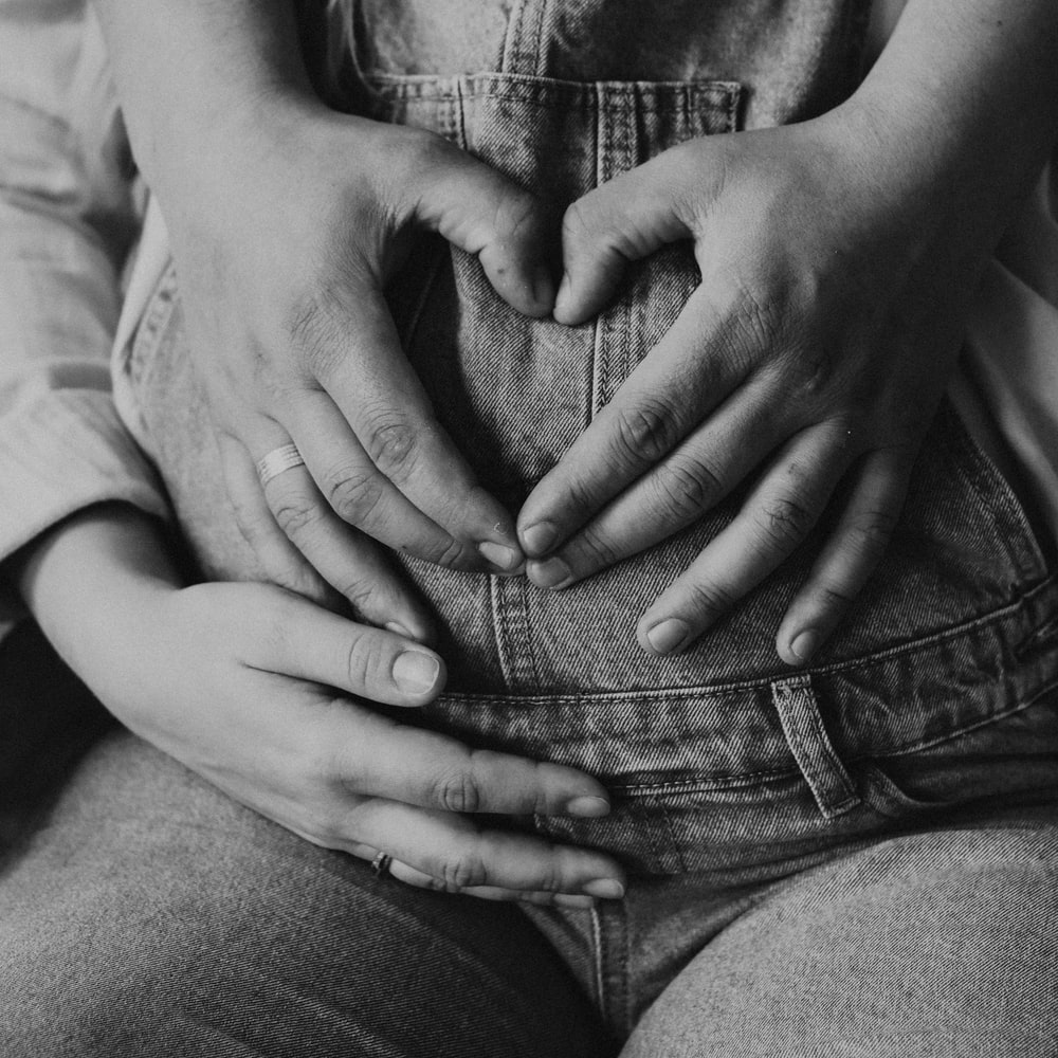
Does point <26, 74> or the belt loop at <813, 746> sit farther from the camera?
Point <26, 74>
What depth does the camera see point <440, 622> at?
54.8 centimetres
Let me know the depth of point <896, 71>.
52.9 centimetres
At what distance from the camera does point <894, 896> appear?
52.3 centimetres
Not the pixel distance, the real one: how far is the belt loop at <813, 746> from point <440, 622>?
13.3 centimetres
